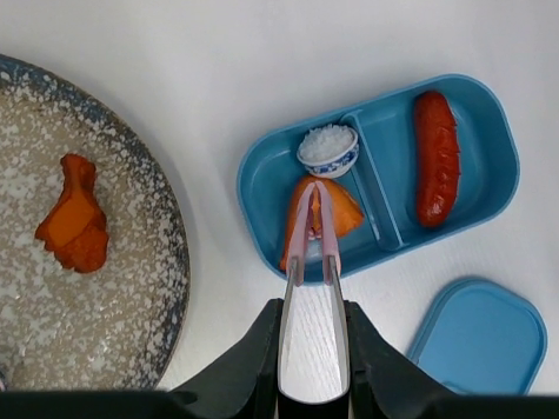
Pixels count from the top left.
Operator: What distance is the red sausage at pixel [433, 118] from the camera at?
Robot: The camera sees the red sausage at a depth of 31.6cm.
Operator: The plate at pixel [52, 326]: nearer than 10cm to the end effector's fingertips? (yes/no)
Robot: No.
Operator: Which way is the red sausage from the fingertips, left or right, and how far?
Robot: Laterally, the red sausage lies away from the gripper tips by 7.6cm right.
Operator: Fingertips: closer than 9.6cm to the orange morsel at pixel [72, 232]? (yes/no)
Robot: No.
